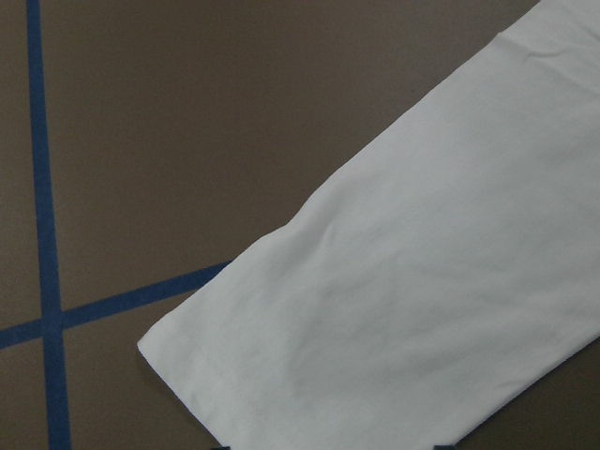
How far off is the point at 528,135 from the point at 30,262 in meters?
0.292

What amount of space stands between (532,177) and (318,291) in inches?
5.45

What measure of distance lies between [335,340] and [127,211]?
13.6 centimetres

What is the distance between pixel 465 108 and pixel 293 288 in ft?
0.510

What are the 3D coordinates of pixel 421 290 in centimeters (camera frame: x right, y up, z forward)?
(6.1, -3.2, 22.2)

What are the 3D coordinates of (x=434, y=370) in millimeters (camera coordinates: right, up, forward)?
(63, -67, 205)

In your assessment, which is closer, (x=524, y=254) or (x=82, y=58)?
(x=524, y=254)

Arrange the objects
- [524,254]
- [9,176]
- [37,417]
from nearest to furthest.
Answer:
[37,417], [524,254], [9,176]

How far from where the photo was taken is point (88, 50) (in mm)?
303

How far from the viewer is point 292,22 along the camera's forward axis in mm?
308

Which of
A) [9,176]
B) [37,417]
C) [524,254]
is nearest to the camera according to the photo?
[37,417]

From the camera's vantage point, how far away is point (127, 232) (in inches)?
9.48

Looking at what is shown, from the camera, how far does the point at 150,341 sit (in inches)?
8.46

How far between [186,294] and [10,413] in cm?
9.6

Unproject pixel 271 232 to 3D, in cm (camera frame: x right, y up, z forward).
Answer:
(-1.6, -0.2, 23.8)

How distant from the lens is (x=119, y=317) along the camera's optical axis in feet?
0.723

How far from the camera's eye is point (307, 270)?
22.8cm

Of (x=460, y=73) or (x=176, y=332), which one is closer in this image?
(x=176, y=332)

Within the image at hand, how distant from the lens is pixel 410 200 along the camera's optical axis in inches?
9.59

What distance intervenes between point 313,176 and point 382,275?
70 mm

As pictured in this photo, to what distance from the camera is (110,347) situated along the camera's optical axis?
21.4 centimetres

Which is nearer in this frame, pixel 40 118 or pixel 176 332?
pixel 176 332

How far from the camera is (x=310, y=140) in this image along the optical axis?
26.4 centimetres
